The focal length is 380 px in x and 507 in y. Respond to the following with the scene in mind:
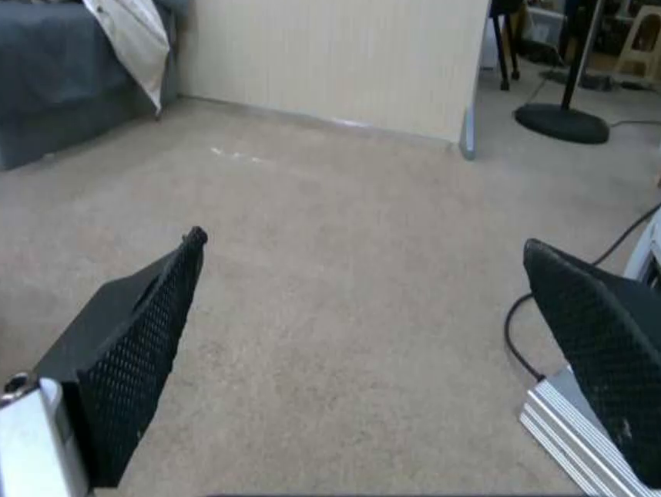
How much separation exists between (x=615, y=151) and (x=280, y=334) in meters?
1.593

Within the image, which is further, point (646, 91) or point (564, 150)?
point (646, 91)

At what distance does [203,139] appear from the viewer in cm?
128.7

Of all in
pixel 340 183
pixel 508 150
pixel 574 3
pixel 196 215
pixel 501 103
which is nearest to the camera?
pixel 196 215

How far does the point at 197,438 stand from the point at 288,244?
0.418 m

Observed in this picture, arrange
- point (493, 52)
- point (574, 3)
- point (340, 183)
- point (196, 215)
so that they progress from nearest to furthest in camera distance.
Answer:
point (196, 215), point (340, 183), point (493, 52), point (574, 3)

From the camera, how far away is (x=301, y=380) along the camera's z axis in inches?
22.31

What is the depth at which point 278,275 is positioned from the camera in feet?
2.483

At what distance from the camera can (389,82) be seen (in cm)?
142.3

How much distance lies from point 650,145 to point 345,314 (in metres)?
1.746

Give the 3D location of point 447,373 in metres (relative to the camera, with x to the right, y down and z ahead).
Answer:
(0.183, 0.147, 0.588)

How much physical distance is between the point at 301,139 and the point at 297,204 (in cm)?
41.8

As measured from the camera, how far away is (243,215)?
932 millimetres

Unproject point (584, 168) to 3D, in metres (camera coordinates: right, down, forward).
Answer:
(0.914, -0.215, 1.343)

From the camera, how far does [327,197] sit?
1035mm

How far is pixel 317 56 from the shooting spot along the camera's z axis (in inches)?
57.36

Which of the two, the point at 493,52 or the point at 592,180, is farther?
the point at 493,52

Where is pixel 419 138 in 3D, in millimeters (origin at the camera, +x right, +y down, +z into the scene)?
(341, -315, 1453)

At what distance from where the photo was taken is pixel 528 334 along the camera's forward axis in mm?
661

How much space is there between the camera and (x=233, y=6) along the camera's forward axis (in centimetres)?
146.8

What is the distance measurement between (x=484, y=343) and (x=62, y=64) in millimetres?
1191

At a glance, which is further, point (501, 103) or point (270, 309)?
point (501, 103)

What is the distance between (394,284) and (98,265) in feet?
1.916
